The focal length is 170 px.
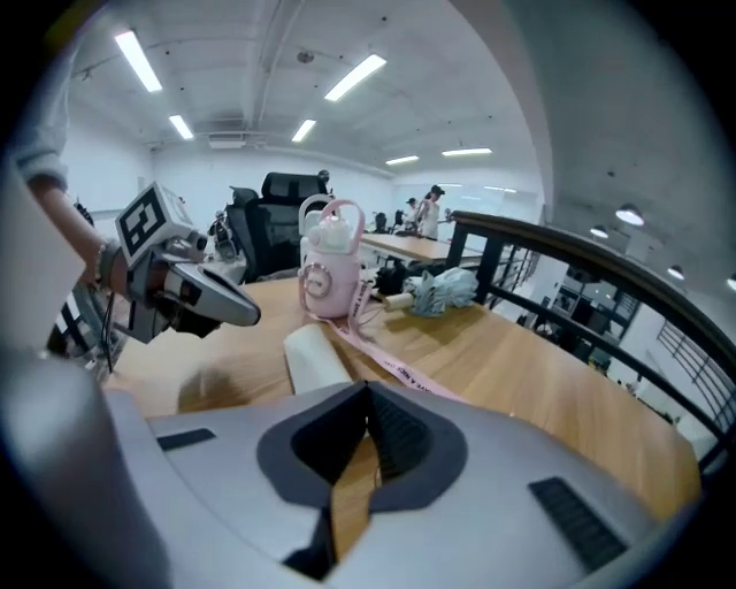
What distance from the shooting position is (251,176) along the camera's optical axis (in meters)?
3.44

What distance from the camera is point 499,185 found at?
11.910 feet

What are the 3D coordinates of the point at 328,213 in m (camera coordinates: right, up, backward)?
(-0.079, 0.149, -0.294)

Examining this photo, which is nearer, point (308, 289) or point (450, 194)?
point (308, 289)

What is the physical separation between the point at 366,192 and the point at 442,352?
252.56 inches

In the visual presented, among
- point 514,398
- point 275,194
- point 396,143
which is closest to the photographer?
point 514,398

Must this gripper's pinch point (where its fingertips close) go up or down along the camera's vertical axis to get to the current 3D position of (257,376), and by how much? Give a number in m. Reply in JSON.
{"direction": "down", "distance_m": 0.051}

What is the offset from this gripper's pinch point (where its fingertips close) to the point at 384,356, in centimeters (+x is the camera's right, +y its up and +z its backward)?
(2.7, -3.6, -13.3)

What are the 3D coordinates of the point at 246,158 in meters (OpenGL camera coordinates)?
(-3.254, 3.564, -3.199)

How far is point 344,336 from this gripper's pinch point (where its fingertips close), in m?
0.17

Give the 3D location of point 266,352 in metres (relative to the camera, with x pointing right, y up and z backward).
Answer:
(-0.152, -0.085, -0.220)

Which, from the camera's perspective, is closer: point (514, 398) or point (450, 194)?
point (514, 398)

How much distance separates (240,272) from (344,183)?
18.643 feet

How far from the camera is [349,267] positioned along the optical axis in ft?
0.90

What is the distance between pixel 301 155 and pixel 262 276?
5259 millimetres

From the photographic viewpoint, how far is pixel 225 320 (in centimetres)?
14.6

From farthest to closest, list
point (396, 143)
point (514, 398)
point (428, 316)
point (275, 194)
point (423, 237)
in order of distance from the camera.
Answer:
point (396, 143) > point (423, 237) > point (275, 194) > point (428, 316) > point (514, 398)

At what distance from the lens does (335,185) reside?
4830 mm

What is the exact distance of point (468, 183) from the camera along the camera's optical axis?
4215 mm

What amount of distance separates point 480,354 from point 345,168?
628.3cm

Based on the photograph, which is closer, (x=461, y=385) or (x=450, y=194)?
(x=461, y=385)

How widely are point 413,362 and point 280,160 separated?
576.0 centimetres

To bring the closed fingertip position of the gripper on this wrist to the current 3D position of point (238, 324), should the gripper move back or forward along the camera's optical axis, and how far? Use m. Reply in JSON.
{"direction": "forward", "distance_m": 0.050}

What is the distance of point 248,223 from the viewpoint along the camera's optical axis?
0.75m

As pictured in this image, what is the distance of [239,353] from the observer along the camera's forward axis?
0.21 meters

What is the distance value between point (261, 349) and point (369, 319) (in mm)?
194

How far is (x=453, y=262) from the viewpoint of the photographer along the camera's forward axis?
673 millimetres
